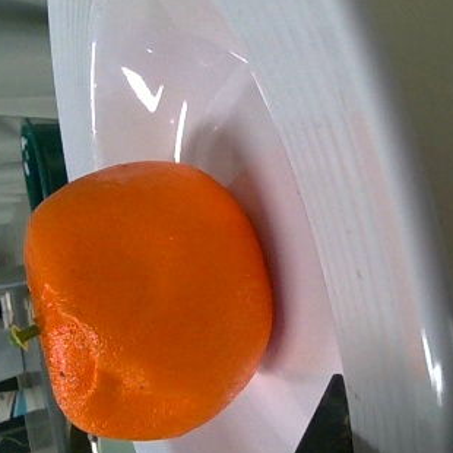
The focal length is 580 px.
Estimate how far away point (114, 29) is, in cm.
16.0
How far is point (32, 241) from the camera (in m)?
0.132
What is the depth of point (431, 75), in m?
0.145
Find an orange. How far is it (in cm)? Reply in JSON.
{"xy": [148, 276], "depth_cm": 12.7}
